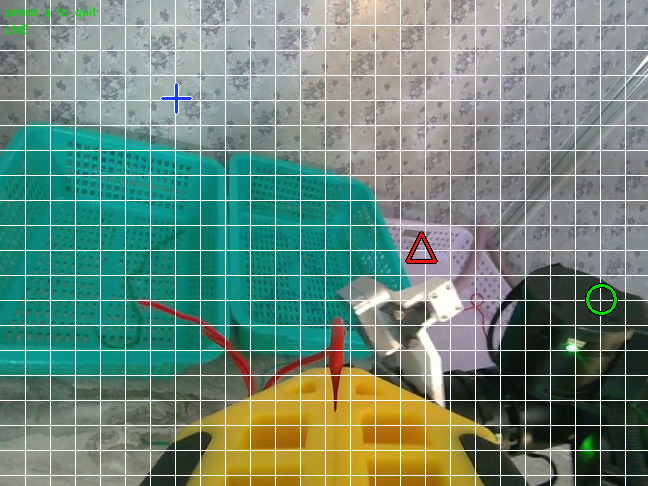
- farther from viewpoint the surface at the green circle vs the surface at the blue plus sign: surface at the blue plus sign
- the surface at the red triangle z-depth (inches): 32.0
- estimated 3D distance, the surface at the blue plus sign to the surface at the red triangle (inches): 20.6
